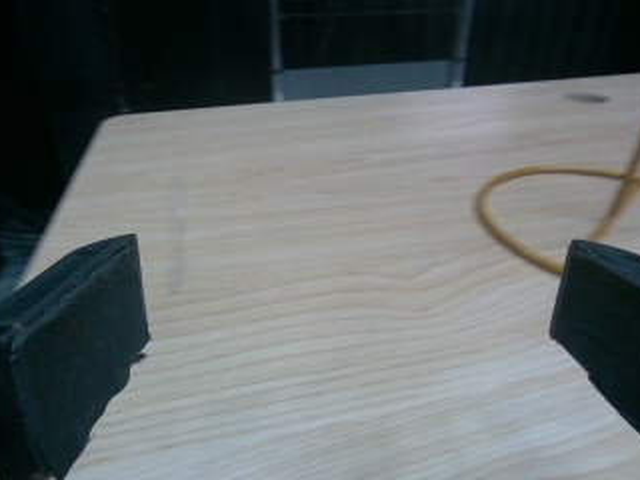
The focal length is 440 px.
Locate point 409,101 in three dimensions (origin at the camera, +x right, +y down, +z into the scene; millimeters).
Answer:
(105, -165, 518)

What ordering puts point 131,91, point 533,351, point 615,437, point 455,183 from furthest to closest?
point 131,91
point 455,183
point 533,351
point 615,437

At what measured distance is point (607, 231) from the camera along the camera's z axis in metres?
0.27

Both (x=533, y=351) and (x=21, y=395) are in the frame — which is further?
(x=533, y=351)

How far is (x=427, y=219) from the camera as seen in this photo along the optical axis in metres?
0.28

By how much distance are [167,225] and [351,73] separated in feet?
5.39

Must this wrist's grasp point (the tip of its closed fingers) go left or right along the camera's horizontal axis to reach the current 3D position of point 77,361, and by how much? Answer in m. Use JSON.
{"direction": "left", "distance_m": 0.045}

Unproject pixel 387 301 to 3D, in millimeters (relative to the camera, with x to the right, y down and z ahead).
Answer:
(33, 30, 214)

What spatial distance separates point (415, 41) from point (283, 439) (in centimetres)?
216.1

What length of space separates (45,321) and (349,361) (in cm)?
13.8

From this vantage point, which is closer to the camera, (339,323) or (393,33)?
(339,323)

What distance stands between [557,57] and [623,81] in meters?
2.11

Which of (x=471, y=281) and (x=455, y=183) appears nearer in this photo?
(x=471, y=281)

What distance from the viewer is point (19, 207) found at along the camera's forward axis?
1.20 metres

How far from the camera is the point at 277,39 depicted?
1.59 metres

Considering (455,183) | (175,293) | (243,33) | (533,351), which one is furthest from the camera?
(243,33)

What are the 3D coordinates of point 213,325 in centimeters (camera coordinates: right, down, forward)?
(-5.0, 3.9, 20.0)

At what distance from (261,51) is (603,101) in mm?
1345

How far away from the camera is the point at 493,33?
2.22 meters

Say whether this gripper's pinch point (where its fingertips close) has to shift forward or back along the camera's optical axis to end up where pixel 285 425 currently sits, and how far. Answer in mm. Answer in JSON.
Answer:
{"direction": "forward", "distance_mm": 43}

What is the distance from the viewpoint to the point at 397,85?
184.0 centimetres

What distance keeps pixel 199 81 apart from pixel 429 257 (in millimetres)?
1604

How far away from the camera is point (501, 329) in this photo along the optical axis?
0.20 m

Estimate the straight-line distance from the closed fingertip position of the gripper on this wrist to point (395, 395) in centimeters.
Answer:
7.8

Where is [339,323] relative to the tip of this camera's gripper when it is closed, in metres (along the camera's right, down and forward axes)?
(0.002, 0.031, 0.087)

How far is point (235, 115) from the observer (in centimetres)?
48.0

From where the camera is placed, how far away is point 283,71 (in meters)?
1.68
